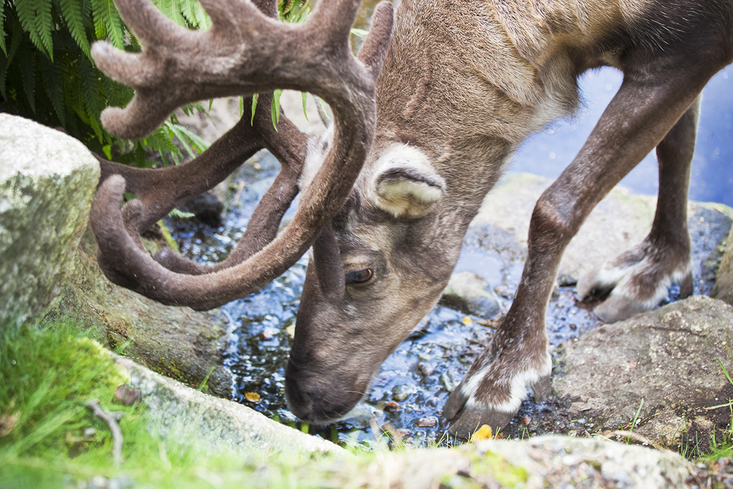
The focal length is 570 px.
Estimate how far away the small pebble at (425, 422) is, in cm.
361.8
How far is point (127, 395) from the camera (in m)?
2.098
